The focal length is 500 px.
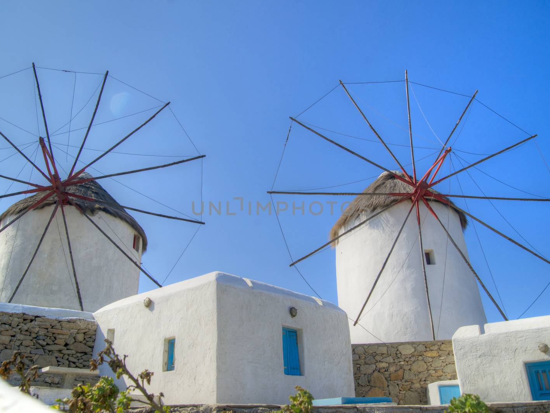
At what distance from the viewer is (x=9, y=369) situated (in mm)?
4475

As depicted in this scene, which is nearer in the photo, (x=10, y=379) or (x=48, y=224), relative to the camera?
(x=10, y=379)

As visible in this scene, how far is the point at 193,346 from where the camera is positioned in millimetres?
7069

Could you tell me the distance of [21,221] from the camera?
12527mm

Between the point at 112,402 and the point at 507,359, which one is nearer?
the point at 112,402

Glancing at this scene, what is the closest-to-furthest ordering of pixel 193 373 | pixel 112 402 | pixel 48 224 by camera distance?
pixel 112 402
pixel 193 373
pixel 48 224

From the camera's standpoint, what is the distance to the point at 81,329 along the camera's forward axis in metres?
8.91

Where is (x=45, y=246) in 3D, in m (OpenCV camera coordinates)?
(-5.54, 0.97, 12.18)

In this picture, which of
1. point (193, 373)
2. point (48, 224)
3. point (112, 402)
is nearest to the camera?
point (112, 402)

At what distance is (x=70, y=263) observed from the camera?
1219 centimetres

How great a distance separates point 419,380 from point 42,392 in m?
6.24

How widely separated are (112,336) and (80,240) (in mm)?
4538

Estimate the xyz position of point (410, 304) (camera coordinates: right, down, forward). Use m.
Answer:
(3.20, 2.31, 11.83)

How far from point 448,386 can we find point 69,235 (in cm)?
924

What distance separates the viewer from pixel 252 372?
23.2 feet

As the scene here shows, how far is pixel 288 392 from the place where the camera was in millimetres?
7498

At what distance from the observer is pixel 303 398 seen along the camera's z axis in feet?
15.7

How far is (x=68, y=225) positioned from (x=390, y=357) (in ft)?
27.1

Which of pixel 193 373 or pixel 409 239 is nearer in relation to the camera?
pixel 193 373

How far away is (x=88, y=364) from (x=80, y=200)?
519 cm

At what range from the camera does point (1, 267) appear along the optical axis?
12.3m

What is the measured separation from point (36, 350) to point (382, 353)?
614 centimetres

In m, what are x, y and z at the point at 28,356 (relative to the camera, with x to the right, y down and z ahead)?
(-3.92, 2.39, 8.04)
